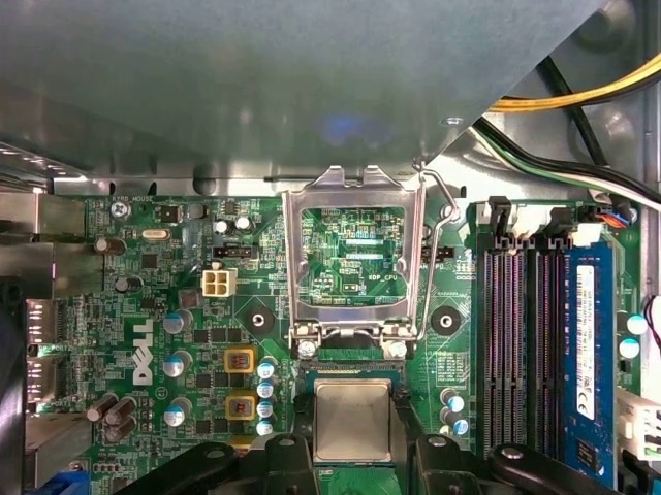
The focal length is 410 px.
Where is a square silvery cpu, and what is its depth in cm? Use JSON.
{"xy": [352, 419], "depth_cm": 15.4}
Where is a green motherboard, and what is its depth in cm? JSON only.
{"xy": [207, 308], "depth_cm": 16.3}
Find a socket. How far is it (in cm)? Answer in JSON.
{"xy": [351, 369], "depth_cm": 15.8}
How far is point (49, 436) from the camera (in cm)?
13.8
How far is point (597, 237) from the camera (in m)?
0.145
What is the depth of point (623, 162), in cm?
17.6
